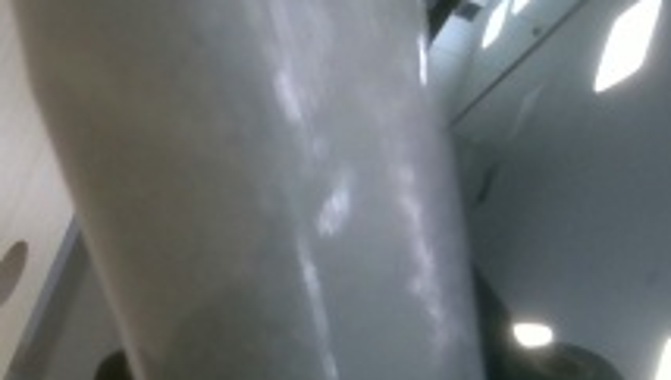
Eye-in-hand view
[request] Say whether point (4,249) sits closer to the lens than point (268,284) does.
[1] No
[2] Yes
[reply] 1
[request] What's the camera's distance to point (669,80)?
[1] 3.7 m
[2] 2.1 m
[reply] 1
[request] Tell me the distance between the camera and point (500,64).
[1] 7.1 m
[2] 4.1 m
[reply] 2
[request] From where this photo was taken, how far away is point (653,95)?
[1] 3.8 m
[2] 6.2 m
[reply] 1
[request] Please report the distance between the lens and point (544,168).
[1] 1.1 m
[2] 2.1 m
[3] 8.5 m
[4] 4.2 m
[reply] 4
